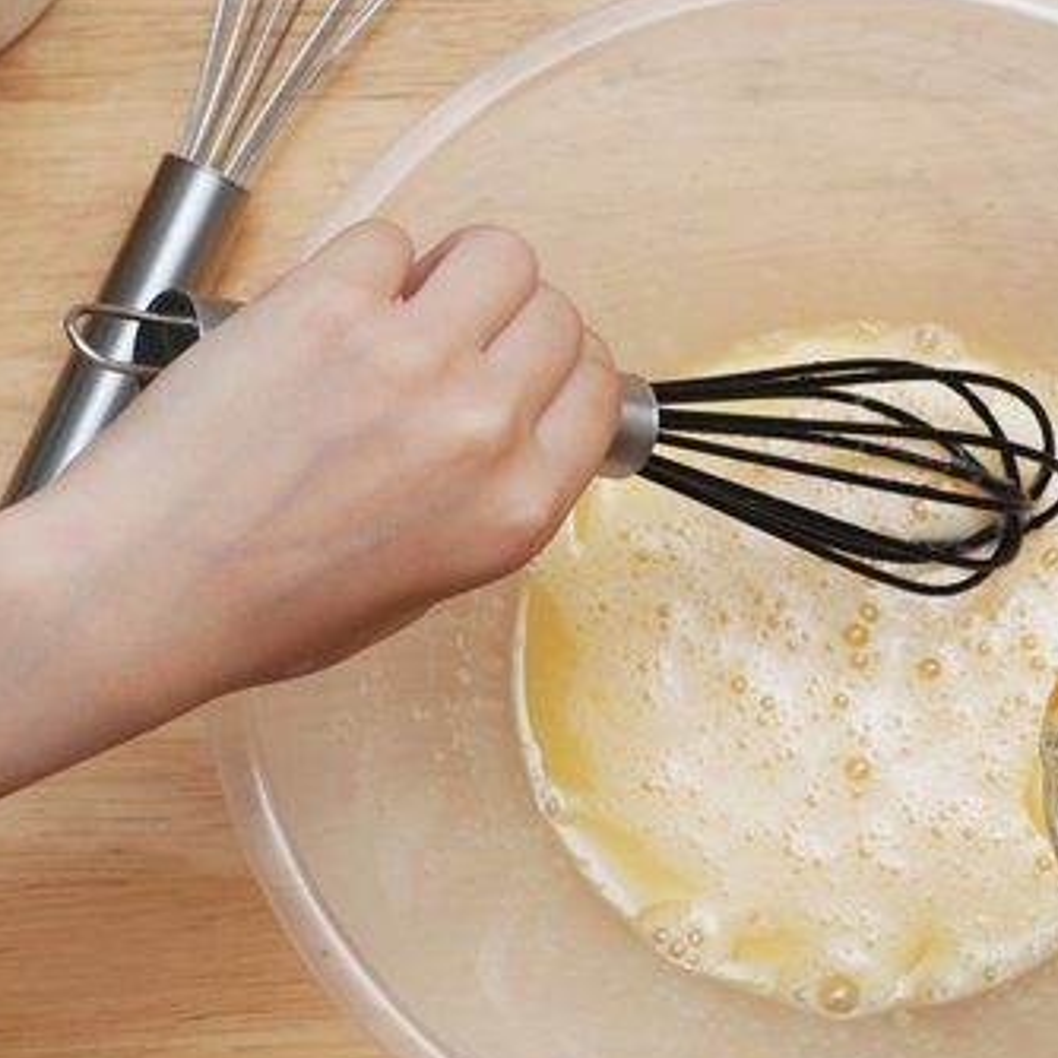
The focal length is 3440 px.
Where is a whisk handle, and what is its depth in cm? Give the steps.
Position in the image: (204, 315)
Edge pixels: (71, 315), (660, 429)
Apparent size = √((660 − 71)² + (429 − 315)²) = 600 px
Real size ≈ 10.9 cm
Depth = focal length × real size / apparent size = 3440 × 10.9 / 600 = 62.5 cm
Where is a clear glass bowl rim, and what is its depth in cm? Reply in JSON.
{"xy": [340, 948], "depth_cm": 66.0}
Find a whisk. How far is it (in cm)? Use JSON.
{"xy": [796, 441], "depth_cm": 70.9}
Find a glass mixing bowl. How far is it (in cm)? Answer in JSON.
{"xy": [793, 232], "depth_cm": 71.3}
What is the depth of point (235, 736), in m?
0.662
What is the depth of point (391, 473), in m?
0.590
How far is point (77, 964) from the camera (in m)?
0.711
